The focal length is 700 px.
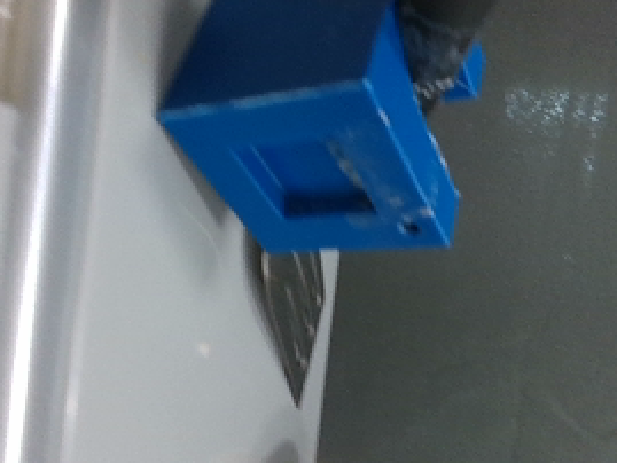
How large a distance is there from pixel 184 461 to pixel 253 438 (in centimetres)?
4.5

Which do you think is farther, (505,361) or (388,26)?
(505,361)

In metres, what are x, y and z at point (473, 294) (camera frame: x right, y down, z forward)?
(0.096, 0.037, 0.406)

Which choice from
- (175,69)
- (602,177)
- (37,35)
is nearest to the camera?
(37,35)

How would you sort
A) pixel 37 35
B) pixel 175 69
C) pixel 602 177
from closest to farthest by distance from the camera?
1. pixel 37 35
2. pixel 175 69
3. pixel 602 177

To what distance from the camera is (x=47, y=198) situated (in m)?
0.10

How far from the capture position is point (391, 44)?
0.353ft

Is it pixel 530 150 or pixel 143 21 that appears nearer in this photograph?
pixel 143 21

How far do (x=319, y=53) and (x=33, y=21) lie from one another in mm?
41

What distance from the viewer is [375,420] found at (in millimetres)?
415

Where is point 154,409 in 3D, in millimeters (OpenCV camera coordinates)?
(-29, 33, 133)

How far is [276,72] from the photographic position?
11.1cm

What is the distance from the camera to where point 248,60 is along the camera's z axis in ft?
0.38

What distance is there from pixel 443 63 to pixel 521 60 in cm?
32.2

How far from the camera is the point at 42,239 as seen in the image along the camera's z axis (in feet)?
0.33

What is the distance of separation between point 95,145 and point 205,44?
3.2 centimetres

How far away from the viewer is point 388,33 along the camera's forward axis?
0.11 meters

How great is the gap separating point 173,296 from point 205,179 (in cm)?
2.4

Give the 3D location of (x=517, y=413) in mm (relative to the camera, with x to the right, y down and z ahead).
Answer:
(117, 102, 392)

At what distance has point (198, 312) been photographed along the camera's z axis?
0.481 feet

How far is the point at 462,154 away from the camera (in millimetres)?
415

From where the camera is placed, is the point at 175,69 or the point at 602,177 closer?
the point at 175,69
